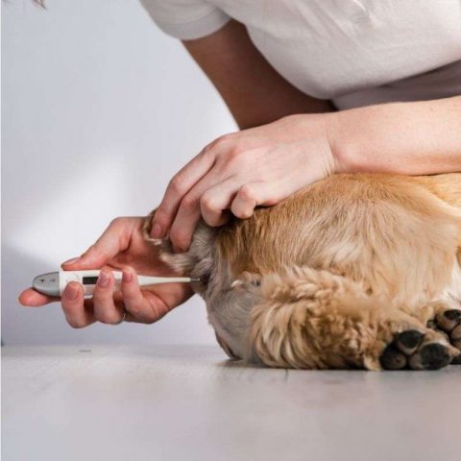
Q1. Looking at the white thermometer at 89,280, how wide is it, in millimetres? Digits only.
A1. 18

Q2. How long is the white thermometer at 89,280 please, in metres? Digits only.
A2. 0.125

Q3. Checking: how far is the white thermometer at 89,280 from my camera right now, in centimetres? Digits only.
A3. 102.8

